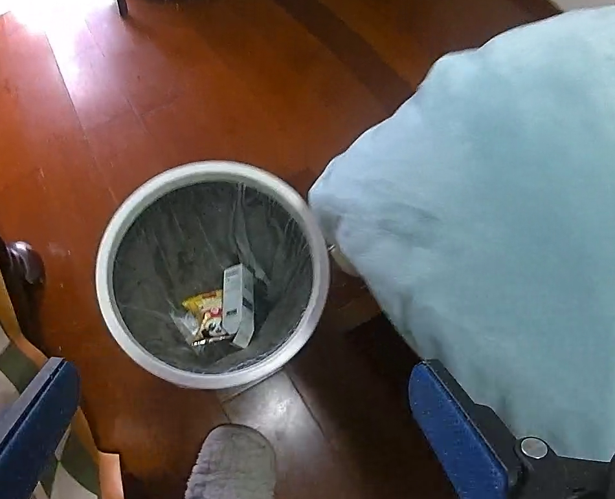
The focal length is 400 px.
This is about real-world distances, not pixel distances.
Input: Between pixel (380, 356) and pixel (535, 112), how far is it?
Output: 0.519 metres.
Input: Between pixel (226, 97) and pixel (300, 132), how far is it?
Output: 0.171 metres.
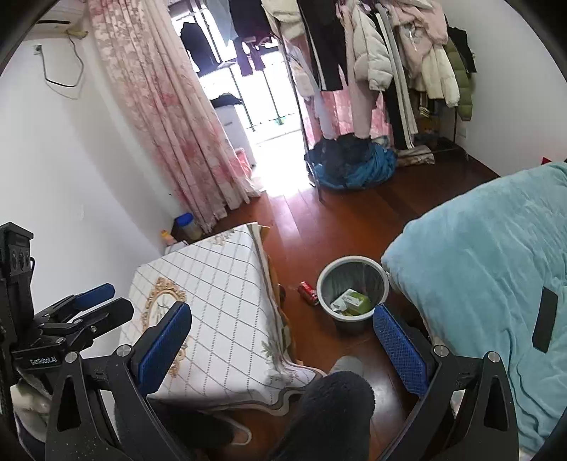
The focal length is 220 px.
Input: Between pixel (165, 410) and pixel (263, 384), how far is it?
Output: 0.279 metres.
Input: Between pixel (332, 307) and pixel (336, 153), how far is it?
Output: 0.926 metres.
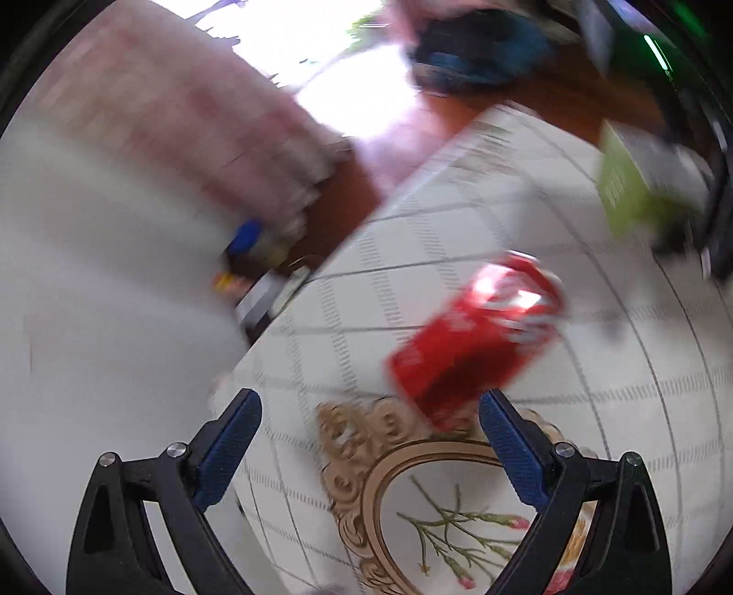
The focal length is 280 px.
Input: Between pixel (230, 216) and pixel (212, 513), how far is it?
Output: 0.915 metres.
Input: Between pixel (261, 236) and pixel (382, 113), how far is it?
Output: 0.760 metres.
